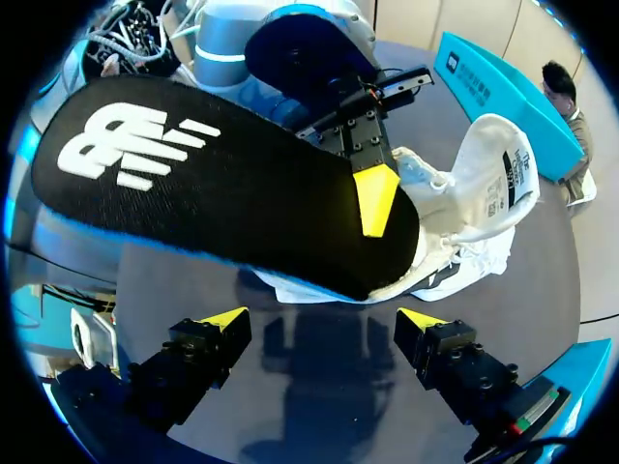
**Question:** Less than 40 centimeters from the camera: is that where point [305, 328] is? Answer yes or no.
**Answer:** Yes.

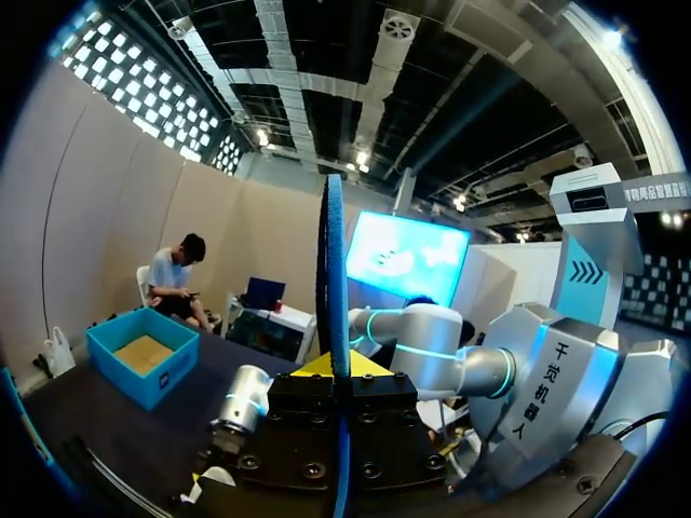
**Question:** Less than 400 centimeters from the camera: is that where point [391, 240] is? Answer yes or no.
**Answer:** Yes.

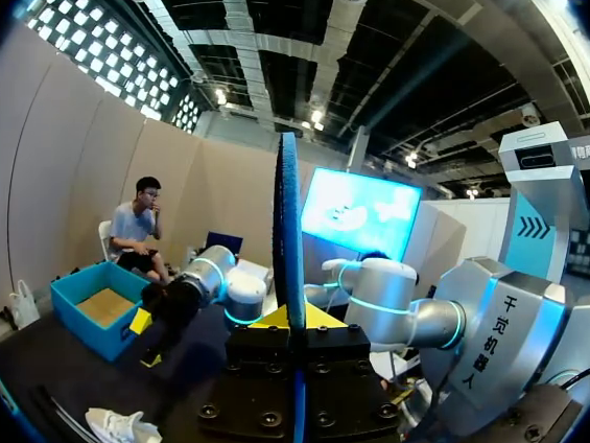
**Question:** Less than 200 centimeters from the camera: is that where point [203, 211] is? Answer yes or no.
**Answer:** No.

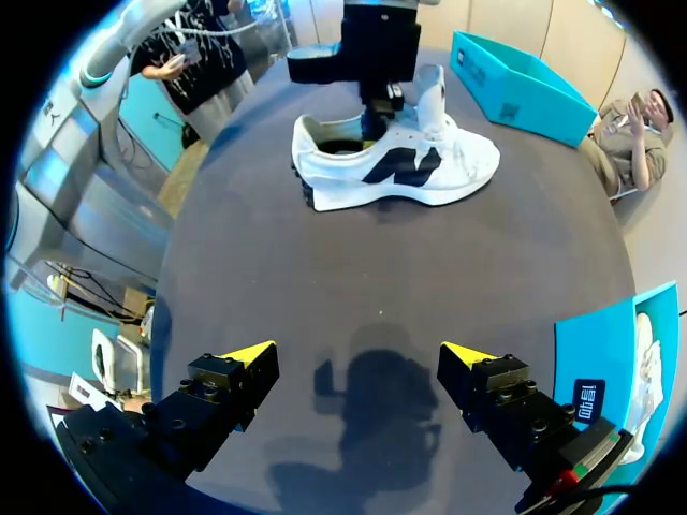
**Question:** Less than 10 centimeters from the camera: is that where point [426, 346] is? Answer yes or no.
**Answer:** No.

